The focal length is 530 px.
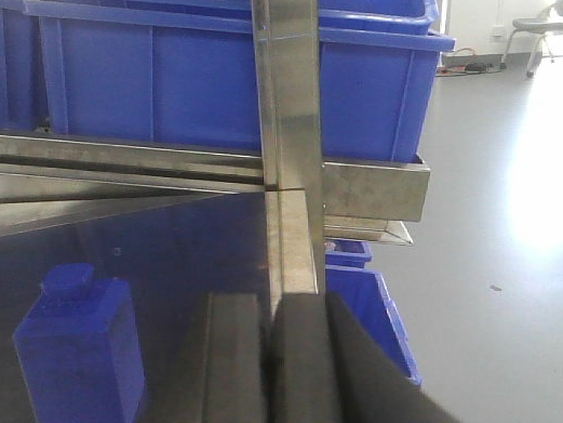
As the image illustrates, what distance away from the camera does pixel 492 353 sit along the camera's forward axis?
1489mm

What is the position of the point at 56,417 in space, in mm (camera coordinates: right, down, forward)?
(-117, 107, 283)

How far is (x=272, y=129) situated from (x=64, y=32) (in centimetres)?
25.8

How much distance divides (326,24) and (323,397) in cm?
54.4

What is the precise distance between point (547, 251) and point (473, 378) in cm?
74.9

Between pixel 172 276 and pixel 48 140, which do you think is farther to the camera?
pixel 48 140

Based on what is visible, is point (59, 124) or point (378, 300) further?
point (378, 300)

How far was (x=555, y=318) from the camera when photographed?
5.274 ft

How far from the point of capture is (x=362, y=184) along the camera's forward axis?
24.94 inches

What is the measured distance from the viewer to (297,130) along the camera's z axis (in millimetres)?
569

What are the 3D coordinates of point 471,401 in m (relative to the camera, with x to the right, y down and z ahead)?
(0.461, 0.461, 1.341)

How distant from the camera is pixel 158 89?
61.5 centimetres

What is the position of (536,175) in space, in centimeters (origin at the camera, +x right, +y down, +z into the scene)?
(119.3, -16.9, 253.6)

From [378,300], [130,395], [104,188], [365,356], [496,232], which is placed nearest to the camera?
[365,356]

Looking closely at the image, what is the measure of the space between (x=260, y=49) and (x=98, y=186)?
23.6 cm

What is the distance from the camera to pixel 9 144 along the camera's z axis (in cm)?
60.4

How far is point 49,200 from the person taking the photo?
60.0 cm

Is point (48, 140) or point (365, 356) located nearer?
point (365, 356)

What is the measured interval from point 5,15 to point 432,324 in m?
1.38

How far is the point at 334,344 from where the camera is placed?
9.8cm

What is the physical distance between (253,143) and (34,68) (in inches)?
11.62

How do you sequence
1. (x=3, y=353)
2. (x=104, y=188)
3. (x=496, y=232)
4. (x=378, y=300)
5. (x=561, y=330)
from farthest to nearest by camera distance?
(x=496, y=232) > (x=561, y=330) > (x=378, y=300) > (x=104, y=188) > (x=3, y=353)

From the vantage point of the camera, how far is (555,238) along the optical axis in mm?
2016
